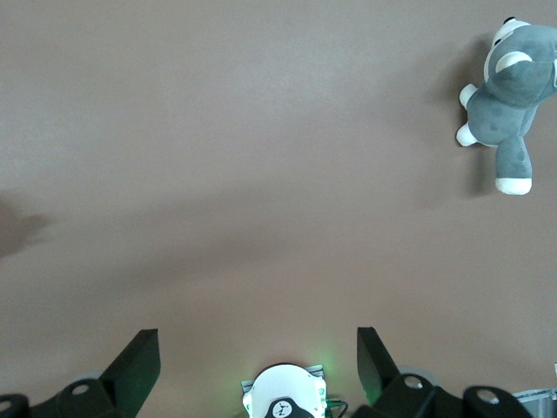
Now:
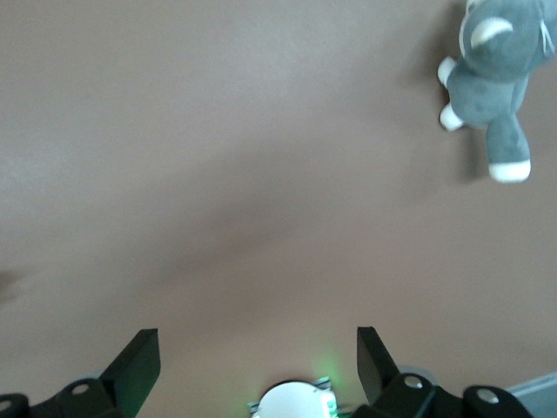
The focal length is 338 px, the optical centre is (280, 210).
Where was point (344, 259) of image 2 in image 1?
[354, 250]
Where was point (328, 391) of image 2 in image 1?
[320, 379]
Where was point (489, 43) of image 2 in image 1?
[512, 70]
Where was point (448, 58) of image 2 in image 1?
[470, 85]
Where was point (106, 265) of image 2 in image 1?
[135, 224]
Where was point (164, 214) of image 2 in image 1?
[198, 184]
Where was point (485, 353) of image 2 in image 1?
[468, 362]
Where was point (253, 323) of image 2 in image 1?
[261, 301]
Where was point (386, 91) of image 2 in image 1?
[414, 105]
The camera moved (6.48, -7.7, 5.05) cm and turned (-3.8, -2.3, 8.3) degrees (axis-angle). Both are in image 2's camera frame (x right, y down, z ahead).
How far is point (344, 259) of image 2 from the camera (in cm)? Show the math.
Match in image 1: (354, 250)
Lens distortion: small
With the camera's turn undone = (354, 250) rotated by (3.8, 2.3, -8.3) degrees = (371, 216)
Disparity in y = 216 - 259 = -43 px
Pixels from centre = 216 - 210 = 6 px
Depth = (focal length · move down - pixels from centre · move ahead) / disparity = (338 · (-7.7) - 6 · 5.05) / (-43) = (-2602.6 - 30.3) / (-43) = -2632.9 / (-43) = 61.2 cm
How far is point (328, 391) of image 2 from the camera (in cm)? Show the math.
Match in image 1: (320, 379)
Lens distortion: small
With the camera's turn undone = (320, 379) rotated by (3.8, 2.3, -8.3) degrees = (354, 345)
Disparity in y = 345 - 391 = -46 px
Pixels from centre = 345 - 210 = 135 px
Depth = (focal length · move down - pixels from centre · move ahead) / disparity = (338 · (-7.7) - 135 · 5.05) / (-46) = (-2602.6 - 681.75) / (-46) = -3284.35 / (-46) = 71.4 cm
